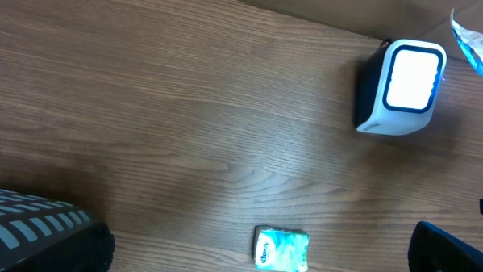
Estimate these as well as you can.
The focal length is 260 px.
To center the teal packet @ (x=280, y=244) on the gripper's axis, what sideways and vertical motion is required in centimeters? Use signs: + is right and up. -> (4.7, -21.1)
